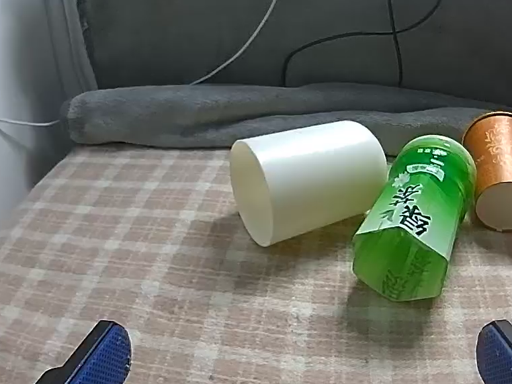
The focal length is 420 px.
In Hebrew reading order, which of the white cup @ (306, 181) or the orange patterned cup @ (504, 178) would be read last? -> the white cup
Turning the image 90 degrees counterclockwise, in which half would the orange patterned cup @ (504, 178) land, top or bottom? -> top
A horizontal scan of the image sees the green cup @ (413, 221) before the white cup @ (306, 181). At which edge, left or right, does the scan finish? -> left
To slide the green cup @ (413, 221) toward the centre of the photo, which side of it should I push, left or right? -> right
